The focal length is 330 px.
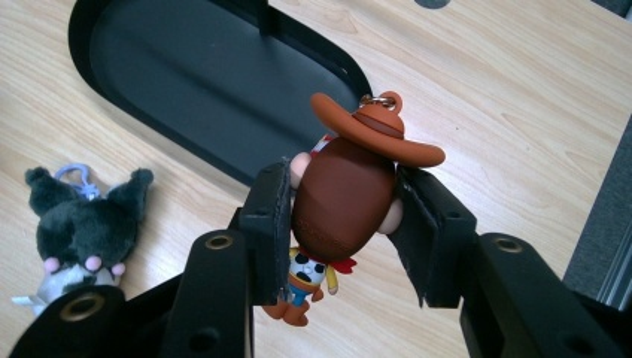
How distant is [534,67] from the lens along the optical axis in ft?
1.115

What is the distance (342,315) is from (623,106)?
363mm

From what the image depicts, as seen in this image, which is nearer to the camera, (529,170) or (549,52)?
(529,170)

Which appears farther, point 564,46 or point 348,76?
point 564,46

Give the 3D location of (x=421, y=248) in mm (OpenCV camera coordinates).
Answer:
(27, 18, 82)

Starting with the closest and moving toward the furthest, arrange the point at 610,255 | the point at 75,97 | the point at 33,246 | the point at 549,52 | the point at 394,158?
the point at 394,158 → the point at 33,246 → the point at 75,97 → the point at 549,52 → the point at 610,255

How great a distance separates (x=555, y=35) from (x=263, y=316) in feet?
1.368

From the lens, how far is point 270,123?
31.1 cm

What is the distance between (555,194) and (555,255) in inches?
2.35

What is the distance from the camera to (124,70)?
12.26 inches

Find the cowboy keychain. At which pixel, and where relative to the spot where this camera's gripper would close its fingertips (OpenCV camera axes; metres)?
(343, 199), offset (-0.001, -0.001, -0.021)

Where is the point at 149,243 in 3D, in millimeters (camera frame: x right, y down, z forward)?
(-149, 59, 290)

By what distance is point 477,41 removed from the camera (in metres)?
0.341

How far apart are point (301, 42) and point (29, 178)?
0.863ft

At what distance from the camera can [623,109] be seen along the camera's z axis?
339 mm

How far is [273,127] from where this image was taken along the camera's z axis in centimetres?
31.1

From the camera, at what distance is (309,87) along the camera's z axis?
1.046ft

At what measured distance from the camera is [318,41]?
310mm
